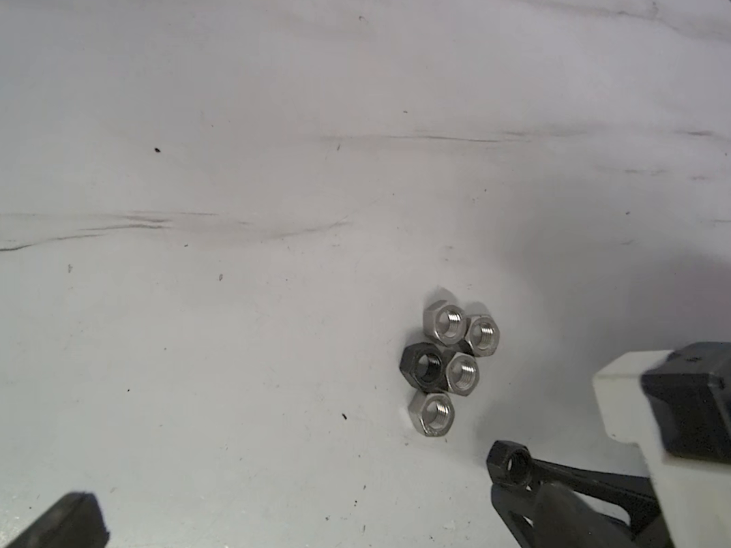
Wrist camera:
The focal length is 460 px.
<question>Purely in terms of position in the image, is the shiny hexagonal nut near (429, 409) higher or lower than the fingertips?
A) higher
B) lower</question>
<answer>A)</answer>
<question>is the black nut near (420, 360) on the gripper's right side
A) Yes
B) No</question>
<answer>A)</answer>
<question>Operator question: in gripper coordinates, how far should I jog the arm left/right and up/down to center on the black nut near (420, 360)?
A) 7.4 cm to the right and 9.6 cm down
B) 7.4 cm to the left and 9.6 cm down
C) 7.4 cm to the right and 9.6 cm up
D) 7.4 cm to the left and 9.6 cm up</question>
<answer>A)</answer>
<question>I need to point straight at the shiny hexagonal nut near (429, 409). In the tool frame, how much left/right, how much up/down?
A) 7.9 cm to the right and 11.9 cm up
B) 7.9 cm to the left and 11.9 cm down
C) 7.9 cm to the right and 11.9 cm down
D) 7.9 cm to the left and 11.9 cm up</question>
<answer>C)</answer>
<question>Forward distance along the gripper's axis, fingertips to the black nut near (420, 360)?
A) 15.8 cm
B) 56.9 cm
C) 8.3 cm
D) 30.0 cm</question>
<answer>A)</answer>
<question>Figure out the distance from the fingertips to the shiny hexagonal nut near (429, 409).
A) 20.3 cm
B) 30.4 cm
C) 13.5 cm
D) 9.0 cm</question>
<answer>A)</answer>
